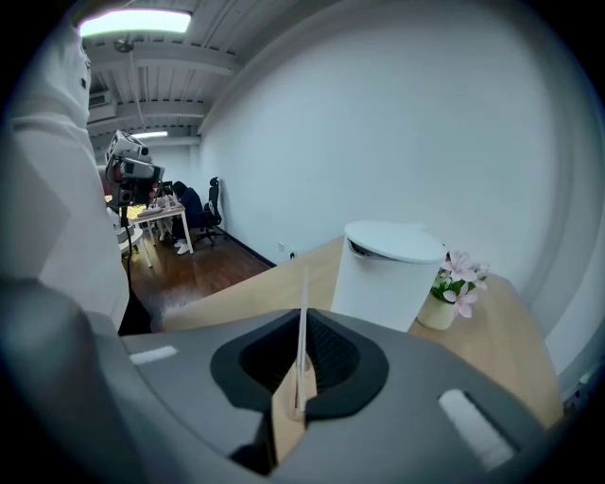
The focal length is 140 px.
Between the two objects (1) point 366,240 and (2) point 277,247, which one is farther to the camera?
(2) point 277,247

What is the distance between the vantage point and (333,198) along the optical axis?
933 mm

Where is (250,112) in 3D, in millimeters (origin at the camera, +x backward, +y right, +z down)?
(-1335, -638, -1556)

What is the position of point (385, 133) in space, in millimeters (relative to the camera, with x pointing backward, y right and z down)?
(-583, 426, -553)

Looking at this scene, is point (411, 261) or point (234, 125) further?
point (234, 125)

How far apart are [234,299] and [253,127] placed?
1.822 meters

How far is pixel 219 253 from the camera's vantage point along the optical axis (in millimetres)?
2135

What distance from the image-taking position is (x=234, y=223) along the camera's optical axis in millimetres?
2294

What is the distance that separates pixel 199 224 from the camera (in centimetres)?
226.1

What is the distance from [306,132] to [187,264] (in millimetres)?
2271

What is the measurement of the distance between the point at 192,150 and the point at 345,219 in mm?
5249

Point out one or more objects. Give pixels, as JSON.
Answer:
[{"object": "thin white card", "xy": [304, 303]}]

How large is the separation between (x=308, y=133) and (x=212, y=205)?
2323 mm

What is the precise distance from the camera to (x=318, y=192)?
100.9 centimetres

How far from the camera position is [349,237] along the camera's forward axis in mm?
159

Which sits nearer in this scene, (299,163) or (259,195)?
(299,163)

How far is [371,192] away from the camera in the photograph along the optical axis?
0.737 metres

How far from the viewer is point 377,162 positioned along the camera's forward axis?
66.4cm
